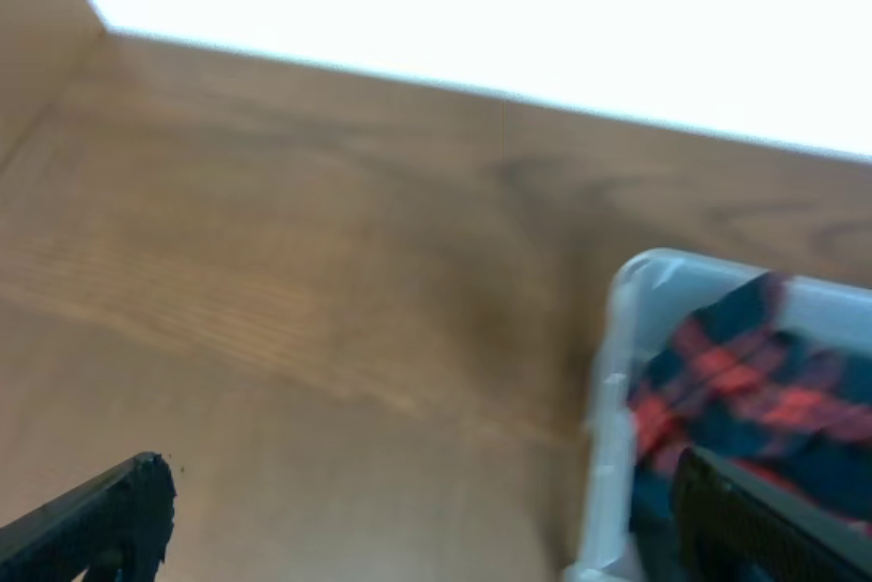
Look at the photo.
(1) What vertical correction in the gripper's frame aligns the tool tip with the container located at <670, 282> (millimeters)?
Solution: The up/down move of the end effector in its own frame that lines it up with the container located at <670, 282> is 65 mm down.
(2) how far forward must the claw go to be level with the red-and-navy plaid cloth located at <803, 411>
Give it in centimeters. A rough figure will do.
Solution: The red-and-navy plaid cloth located at <803, 411> is 18 cm ahead.
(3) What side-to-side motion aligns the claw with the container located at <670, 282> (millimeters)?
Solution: About 161 mm right, I think.
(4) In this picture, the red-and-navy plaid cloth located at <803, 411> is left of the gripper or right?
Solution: Right, as far as I can tell.
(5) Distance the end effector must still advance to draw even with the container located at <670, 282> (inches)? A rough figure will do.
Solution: Approx. 9 in.
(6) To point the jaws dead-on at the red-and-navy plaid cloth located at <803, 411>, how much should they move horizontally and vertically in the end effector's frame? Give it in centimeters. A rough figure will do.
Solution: To center the red-and-navy plaid cloth located at <803, 411> on the tool axis, the gripper moves 24 cm right and 13 cm down.
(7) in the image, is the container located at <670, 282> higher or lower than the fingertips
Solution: In the image, the container located at <670, 282> appears higher than the fingertips.
